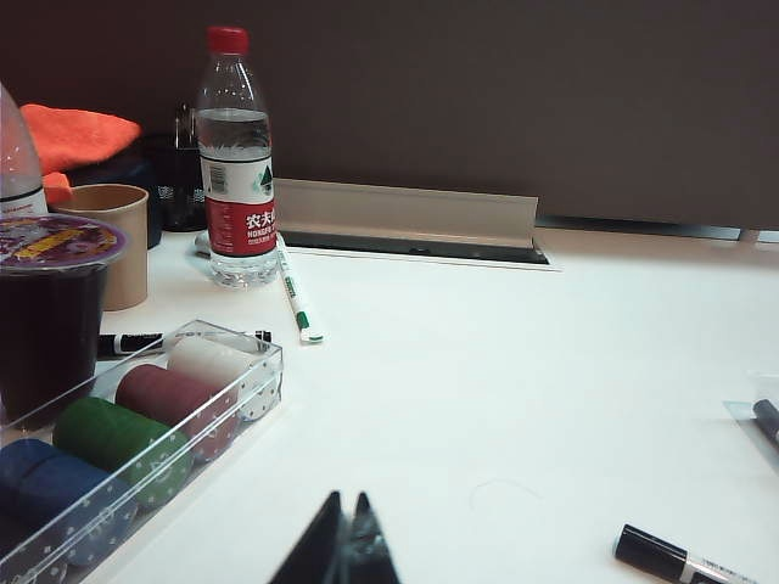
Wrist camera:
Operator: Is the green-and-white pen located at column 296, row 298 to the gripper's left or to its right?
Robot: From what I can see, left.
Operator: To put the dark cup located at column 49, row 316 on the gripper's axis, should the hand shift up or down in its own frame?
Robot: For pointing at the dark cup located at column 49, row 316, the required vertical shift in the end effector's frame is down.
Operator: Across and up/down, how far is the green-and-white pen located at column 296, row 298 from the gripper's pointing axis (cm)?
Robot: To line the gripper up with the green-and-white pen located at column 296, row 298 in its own frame, it should move 9.0 cm left and 17.2 cm down.
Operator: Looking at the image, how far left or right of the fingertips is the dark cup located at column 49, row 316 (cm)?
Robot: For the dark cup located at column 49, row 316: 18.4 cm left.
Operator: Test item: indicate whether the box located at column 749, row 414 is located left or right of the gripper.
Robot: Right.
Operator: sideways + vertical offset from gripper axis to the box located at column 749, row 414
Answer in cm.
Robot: To line the gripper up with the box located at column 749, row 414 in its own frame, it should move 26.5 cm right and 19.8 cm down.
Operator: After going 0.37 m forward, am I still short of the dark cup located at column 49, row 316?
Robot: No.
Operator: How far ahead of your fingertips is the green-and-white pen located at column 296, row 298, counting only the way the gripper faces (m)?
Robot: 0.378 m from the fingertips.
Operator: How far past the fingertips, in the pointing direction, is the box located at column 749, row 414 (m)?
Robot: About 0.254 m.
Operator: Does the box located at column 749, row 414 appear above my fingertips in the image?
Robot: Yes.
